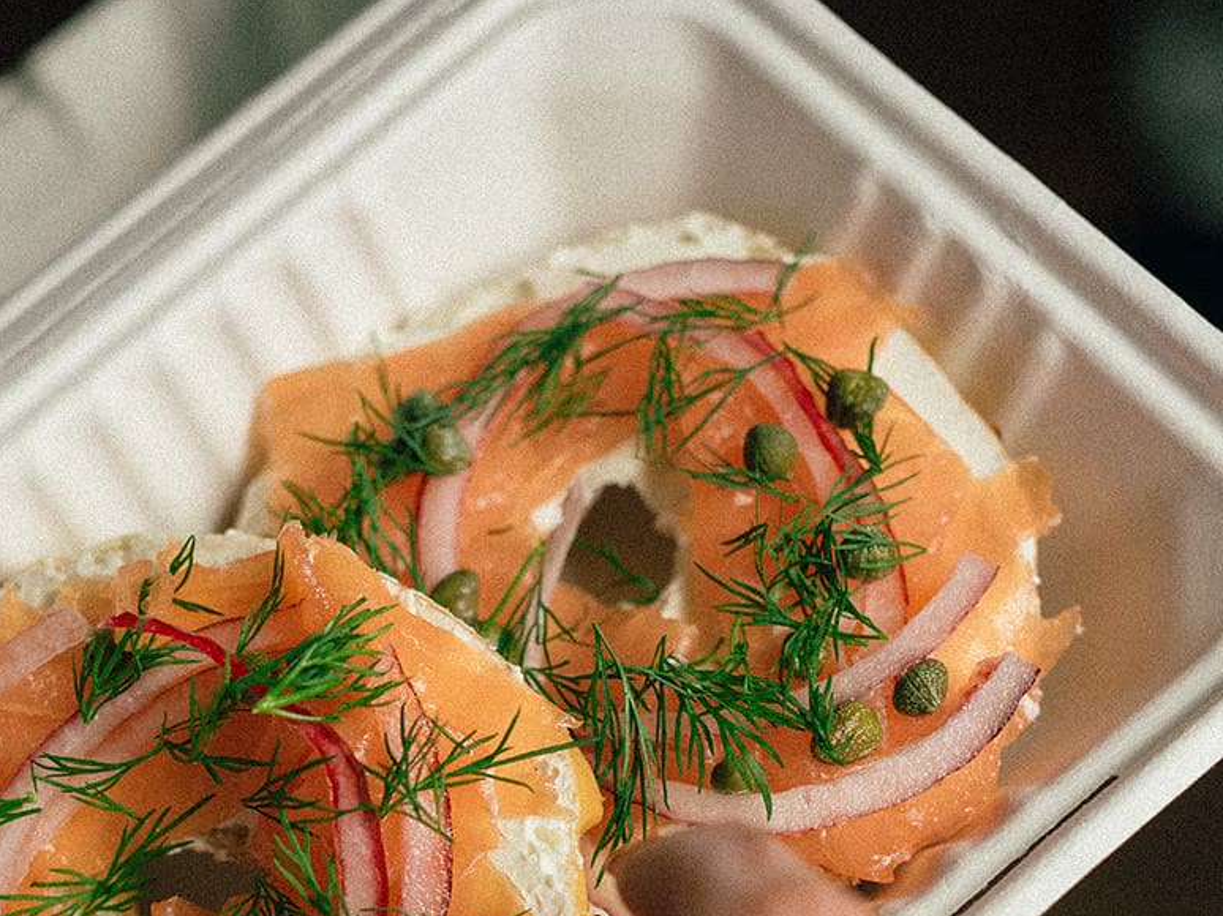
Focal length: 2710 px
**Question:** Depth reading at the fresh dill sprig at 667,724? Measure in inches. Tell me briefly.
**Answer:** About 13.7 inches from the camera.

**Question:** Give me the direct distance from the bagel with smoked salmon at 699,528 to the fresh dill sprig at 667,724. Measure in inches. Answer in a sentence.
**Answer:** The distance is about 1.2 inches.

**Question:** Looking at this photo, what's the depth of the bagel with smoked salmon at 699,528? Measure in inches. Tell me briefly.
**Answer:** Roughly 14.2 inches.

